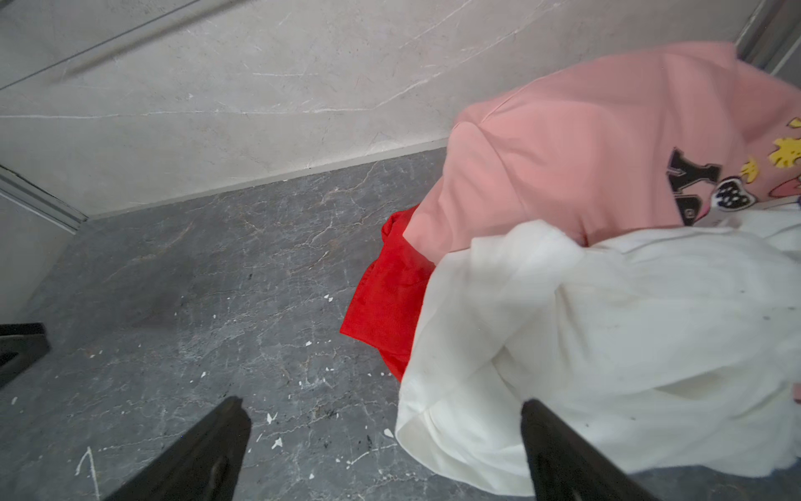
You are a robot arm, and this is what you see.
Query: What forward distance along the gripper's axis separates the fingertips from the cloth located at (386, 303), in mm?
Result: The cloth located at (386, 303): 158 mm.
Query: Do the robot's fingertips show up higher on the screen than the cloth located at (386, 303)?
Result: No.
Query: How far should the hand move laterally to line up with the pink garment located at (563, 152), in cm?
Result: It comes to 13.7 cm right.
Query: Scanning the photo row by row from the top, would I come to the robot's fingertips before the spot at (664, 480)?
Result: Yes.
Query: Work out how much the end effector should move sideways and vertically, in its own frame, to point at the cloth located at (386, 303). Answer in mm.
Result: Shift 5 mm right and 77 mm down.
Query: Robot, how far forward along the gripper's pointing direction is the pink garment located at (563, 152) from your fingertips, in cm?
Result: About 15.3 cm.
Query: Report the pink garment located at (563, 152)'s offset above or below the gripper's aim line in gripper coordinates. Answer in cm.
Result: Go 5.5 cm up.
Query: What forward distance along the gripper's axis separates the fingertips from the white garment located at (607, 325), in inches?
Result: Approx. 2.2 in.
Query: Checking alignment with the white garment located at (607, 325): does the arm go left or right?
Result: That's right.
